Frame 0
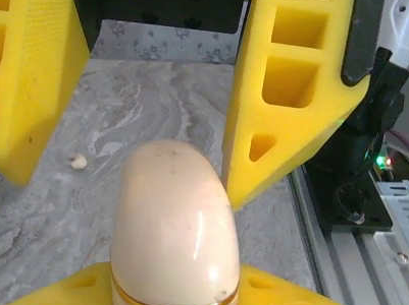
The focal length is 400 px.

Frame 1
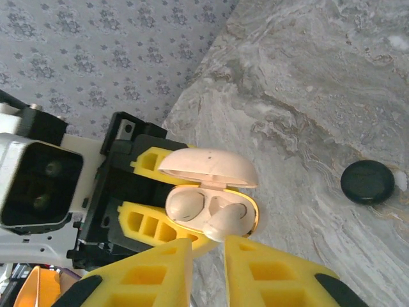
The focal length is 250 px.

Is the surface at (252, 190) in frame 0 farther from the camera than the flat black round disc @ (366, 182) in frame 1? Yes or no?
no
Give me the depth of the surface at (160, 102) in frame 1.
about 70.2 cm
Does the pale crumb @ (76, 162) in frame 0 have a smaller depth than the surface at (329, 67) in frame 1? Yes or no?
no
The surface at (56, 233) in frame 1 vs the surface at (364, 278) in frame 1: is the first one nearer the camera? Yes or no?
no
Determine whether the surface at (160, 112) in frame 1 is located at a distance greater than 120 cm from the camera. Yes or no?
no
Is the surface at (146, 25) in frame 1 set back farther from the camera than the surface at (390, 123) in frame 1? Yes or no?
yes
